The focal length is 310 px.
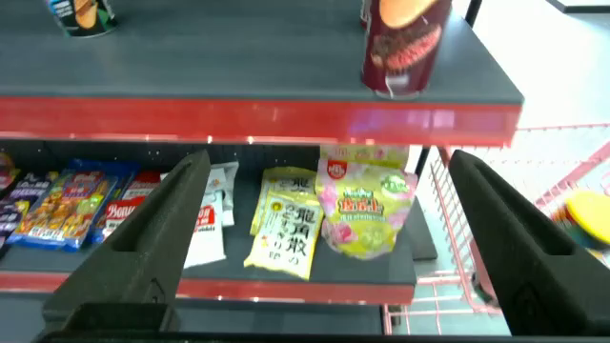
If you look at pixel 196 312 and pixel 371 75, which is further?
pixel 196 312

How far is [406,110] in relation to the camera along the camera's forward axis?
29.1 cm

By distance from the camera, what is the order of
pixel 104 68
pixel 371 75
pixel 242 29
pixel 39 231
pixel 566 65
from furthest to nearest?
pixel 566 65, pixel 39 231, pixel 242 29, pixel 104 68, pixel 371 75

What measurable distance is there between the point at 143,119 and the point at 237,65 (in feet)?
0.37

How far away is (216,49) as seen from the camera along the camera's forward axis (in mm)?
373

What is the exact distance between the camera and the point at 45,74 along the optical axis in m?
0.34

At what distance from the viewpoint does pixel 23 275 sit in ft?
2.06

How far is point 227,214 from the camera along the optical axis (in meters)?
0.67

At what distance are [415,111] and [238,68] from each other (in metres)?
0.19

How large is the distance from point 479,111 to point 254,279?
1.590 ft

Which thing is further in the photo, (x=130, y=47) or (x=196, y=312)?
(x=196, y=312)

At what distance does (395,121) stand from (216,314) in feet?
2.88

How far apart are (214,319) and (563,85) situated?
254.6 cm

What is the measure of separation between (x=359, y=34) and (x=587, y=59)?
2.84 metres

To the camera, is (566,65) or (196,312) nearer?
(196,312)

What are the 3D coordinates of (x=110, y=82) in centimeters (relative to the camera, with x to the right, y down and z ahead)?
(-19.6, -9.2, 31.8)

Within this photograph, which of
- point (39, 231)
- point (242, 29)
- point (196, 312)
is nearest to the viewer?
point (242, 29)

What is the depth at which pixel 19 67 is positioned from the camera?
1.161 feet

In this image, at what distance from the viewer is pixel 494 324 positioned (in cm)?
98.3

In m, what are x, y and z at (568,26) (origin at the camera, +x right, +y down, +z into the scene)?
(2.201, -1.209, 2.560)

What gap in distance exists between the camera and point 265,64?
1.115ft

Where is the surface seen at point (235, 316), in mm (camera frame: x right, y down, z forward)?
(-199, 435, 940)

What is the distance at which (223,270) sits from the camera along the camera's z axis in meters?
0.62
